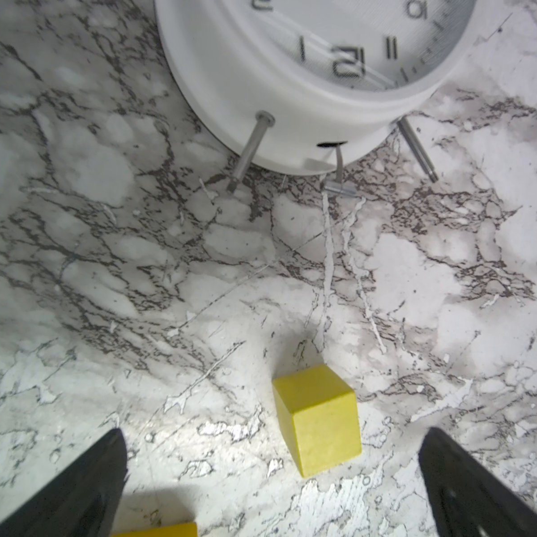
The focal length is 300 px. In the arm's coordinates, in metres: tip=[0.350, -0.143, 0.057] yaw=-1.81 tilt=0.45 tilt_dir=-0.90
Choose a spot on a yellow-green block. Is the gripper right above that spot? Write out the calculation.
Yellow-green block: pixel (314, 398)
Going straight down, the gripper lands at: (236, 376)
Offset right in the image ≈ 0.028 m
Offset up in the image ≈ -0.002 m
Image right, in the arm's axes = (cos(yaw), sin(yaw)) = (cos(-1.81), sin(-1.81)) = (-0.237, -0.972)
Image up, in the arm's axes = (-sin(yaw), cos(yaw)) = (0.972, -0.237)
Move = offset right * image right + offset up * image up = 0.028 * (-0.237, -0.972) + (-0.002) * (0.972, -0.237) = (-0.009, -0.027) m
Goal = tip + move = (0.350, -0.143) + (-0.009, -0.027) = (0.341, -0.170) m
Length of the move = sqrt((-0.009)^2 + (-0.027)^2) = 0.028 m
Lined up (within 0.02 m)? 0.028 >= 0.02, so no
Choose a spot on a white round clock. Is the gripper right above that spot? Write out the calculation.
White round clock: pixel (332, 66)
Going straight down, the gripper lands at: (236, 376)
Offset right in the image ≈ 0.024 m
Offset up in the image ≈ 0.113 m
Image right, in the arm's axes = (cos(yaw), sin(yaw)) = (cos(-1.81), sin(-1.81)) = (-0.237, -0.972)
Image up, in the arm's axes = (-sin(yaw), cos(yaw)) = (0.972, -0.237)
Move = offset right * image right + offset up * image up = 0.024 * (-0.237, -0.972) + 0.113 * (0.972, -0.237) = (0.104, -0.050) m
Goal = tip + move = (0.350, -0.143) + (0.104, -0.050) = (0.454, -0.193) m
Length of the move = sqrt(0.104^2 + (-0.050)^2) = 0.115 m
Lined up (within 0.02 m)? 0.115 >= 0.02, so no
